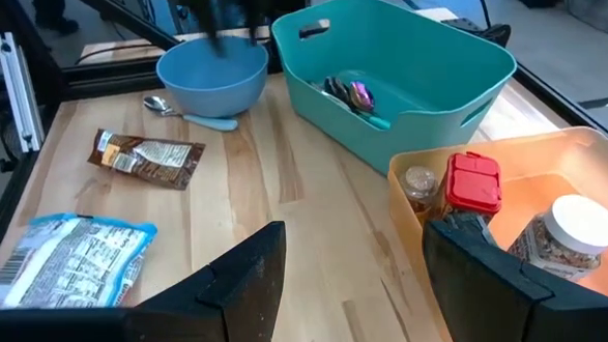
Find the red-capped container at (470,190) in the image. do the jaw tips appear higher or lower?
In the image, the jaw tips appear lower than the red-capped container at (470,190).
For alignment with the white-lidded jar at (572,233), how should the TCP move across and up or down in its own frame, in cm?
To line the gripper up with the white-lidded jar at (572,233) in its own frame, it should move 16.0 cm to the right and 6.2 cm down.
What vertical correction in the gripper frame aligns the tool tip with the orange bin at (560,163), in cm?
The up/down move of the end effector in its own frame that lines it up with the orange bin at (560,163) is 6.8 cm down.
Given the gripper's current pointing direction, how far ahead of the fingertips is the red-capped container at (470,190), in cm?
17.7 cm in the pointing direction.
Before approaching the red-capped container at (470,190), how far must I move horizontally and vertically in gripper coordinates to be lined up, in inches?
To center the red-capped container at (470,190) on the tool axis, the gripper moves 4.4 in to the right and 2.2 in down.
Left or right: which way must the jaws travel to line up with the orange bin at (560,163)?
Right, that's it.
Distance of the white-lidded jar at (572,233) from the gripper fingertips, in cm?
The fingertips are 20.5 cm from the white-lidded jar at (572,233).
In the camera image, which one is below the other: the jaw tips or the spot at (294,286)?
In the camera image, the spot at (294,286) is below the jaw tips.
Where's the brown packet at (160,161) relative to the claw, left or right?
Left.
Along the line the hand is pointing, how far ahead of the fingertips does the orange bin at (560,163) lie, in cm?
29.6 cm from the fingertips.
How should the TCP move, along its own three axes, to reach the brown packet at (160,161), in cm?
The hand-frame displacement from the fingertips to the brown packet at (160,161) is 22.2 cm to the left, 6.8 cm down and 30.3 cm forward.
